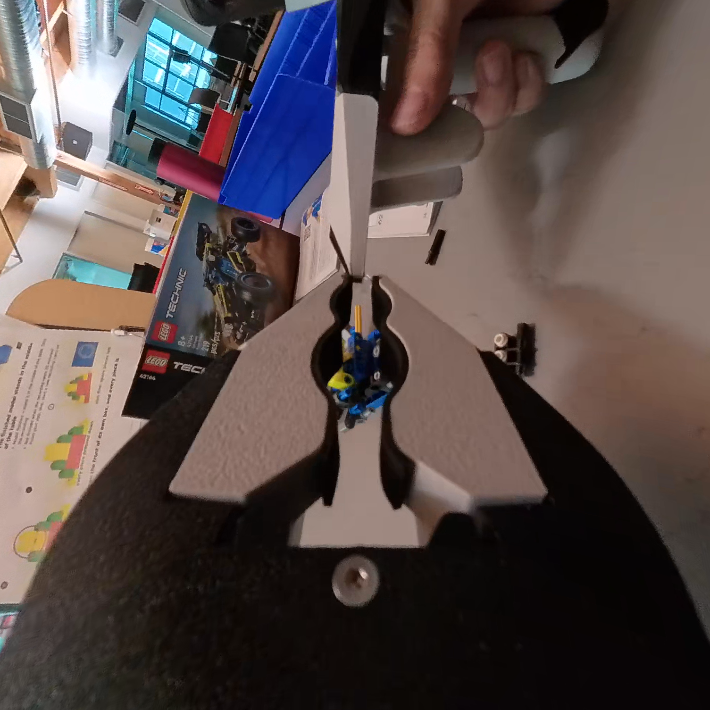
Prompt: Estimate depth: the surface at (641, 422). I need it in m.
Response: 0.127 m

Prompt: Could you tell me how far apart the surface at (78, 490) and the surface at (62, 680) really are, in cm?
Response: 47.6 cm

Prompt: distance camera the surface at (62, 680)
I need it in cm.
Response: 4.6 cm

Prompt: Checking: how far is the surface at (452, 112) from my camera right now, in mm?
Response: 140 mm

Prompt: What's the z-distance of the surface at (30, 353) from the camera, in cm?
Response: 45.8 cm

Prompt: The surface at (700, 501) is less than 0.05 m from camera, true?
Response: Nope

